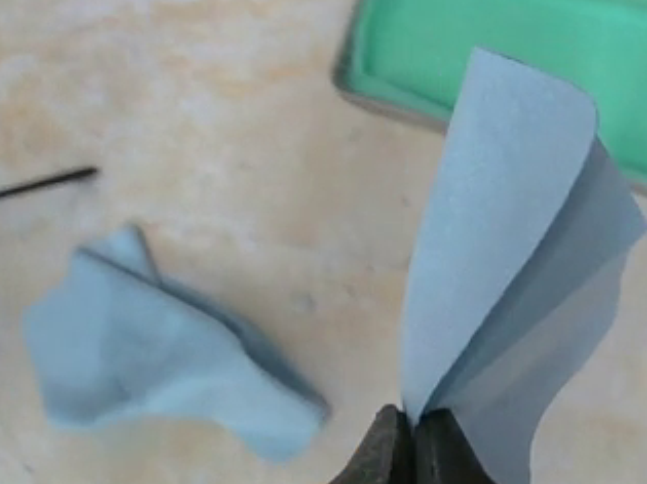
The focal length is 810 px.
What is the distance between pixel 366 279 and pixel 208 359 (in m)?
0.066

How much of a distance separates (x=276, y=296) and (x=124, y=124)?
10.3 centimetres

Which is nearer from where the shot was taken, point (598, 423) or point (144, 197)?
point (598, 423)

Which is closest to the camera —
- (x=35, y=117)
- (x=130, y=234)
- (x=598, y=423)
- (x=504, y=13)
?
(x=598, y=423)

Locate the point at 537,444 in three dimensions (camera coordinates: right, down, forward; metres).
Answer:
(0.073, 0.070, 0.266)

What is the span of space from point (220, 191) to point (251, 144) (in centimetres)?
2.2

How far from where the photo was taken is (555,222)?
0.452 feet

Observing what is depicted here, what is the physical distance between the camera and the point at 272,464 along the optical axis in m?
0.305

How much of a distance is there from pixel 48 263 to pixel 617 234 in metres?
0.272

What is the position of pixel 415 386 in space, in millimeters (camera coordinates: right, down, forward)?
(16, 25, 137)

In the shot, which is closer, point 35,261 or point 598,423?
point 598,423

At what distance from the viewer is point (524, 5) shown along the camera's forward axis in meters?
0.290

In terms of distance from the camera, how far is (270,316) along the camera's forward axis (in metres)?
0.315

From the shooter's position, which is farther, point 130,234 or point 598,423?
point 130,234

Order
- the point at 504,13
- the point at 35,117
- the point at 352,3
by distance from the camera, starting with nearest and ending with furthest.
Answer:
the point at 504,13 → the point at 352,3 → the point at 35,117

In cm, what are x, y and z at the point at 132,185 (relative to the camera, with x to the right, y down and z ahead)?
(-7.7, -2.2, 34.9)

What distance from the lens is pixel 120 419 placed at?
0.335 meters

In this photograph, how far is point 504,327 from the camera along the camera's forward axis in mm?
140

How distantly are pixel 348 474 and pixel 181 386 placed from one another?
0.212 m

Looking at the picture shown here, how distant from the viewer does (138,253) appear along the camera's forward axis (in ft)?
1.124

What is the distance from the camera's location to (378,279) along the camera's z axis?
29.9 centimetres

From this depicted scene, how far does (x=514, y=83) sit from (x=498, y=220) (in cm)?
2.5

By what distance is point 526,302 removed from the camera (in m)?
0.140
